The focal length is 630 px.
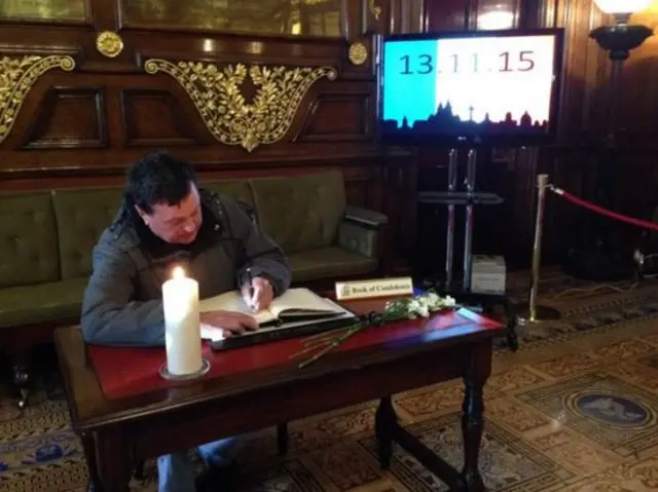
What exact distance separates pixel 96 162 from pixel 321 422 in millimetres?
1752

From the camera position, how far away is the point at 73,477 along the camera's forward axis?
2.11m

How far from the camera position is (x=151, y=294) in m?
1.76

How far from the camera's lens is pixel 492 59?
328 centimetres

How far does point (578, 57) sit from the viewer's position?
4.48 meters

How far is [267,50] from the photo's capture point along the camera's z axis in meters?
3.53

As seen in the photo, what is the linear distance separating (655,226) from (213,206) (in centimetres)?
255

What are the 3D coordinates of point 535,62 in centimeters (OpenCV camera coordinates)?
(106, -95, 326)

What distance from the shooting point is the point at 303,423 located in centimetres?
243

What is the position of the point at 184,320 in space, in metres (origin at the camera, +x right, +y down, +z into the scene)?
(-0.31, 0.16, 1.34)

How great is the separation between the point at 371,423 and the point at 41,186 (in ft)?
6.40

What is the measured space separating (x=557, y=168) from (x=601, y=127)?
49 centimetres

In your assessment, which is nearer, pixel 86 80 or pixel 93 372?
pixel 93 372

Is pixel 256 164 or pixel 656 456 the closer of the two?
pixel 656 456

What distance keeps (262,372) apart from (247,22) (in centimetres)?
255

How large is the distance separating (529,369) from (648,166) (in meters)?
2.62

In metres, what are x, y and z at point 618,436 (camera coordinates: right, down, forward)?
(1.07, 0.70, 2.34)

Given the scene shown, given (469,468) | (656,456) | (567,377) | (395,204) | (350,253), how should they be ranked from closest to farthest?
(469,468) < (656,456) < (567,377) < (350,253) < (395,204)

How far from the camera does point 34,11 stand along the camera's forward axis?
2.95m

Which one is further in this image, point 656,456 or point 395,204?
point 395,204

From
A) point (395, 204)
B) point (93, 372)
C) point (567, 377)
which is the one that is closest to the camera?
point (93, 372)

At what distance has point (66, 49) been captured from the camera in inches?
119

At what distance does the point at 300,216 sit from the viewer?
351cm
